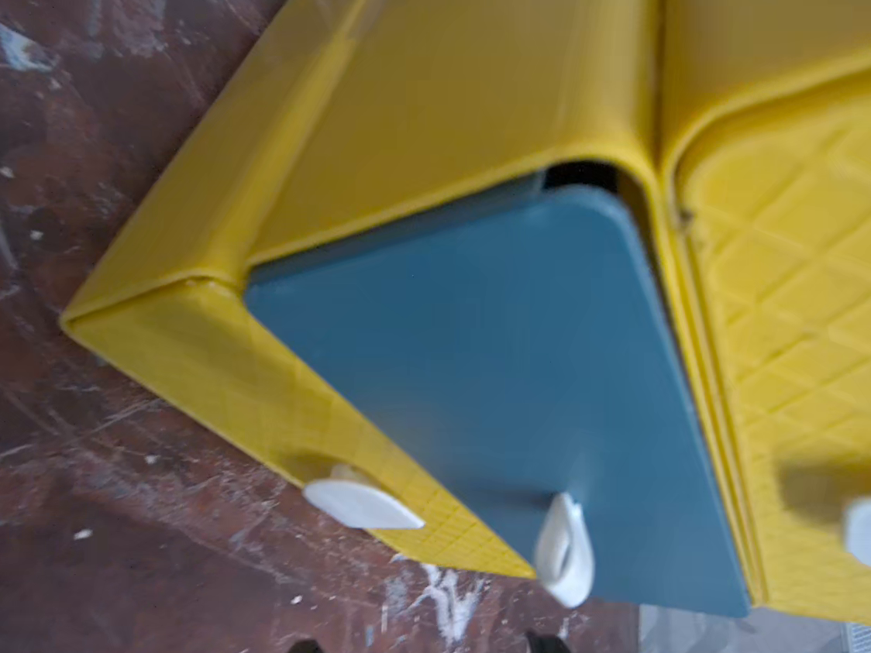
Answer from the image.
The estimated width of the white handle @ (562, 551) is 0.6 in.
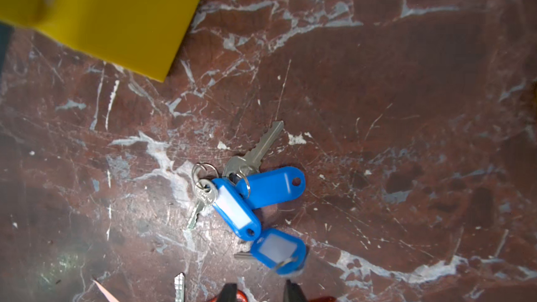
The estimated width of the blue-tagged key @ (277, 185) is 0.8 in.
